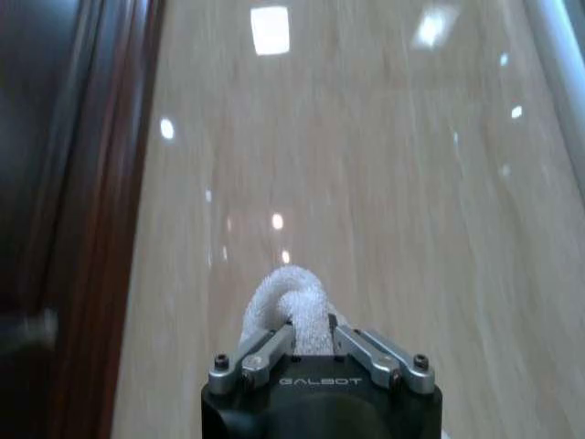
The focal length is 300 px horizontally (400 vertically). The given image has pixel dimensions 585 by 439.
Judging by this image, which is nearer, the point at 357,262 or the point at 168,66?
the point at 357,262

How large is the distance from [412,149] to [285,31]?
0.219m

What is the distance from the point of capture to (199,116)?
397 mm

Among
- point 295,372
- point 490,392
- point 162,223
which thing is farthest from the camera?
point 162,223

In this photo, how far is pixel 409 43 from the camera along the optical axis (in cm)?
40.6

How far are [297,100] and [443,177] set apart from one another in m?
0.196

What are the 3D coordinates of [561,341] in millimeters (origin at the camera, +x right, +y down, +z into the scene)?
(266, 87, 294)

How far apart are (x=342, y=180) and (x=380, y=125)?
7.6cm

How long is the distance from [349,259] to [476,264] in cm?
13.7

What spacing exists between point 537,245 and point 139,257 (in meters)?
0.446

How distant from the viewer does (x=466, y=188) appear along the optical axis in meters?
0.344

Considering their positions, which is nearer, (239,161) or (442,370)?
(442,370)

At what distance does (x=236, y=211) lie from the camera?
358 mm

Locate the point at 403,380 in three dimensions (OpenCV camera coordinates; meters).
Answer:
(0.049, 0.052, 0.133)

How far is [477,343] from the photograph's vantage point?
30.0 cm

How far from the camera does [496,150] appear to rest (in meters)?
0.354

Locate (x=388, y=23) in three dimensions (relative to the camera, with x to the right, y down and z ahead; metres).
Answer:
(0.132, -0.214, 0.417)

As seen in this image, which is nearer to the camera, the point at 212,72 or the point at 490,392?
the point at 490,392

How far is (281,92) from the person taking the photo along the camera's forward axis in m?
0.398

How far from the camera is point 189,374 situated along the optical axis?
31.3cm

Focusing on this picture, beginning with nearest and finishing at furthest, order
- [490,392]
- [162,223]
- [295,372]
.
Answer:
[295,372], [490,392], [162,223]

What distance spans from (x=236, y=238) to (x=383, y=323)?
17.9 centimetres

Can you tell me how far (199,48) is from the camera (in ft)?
1.401
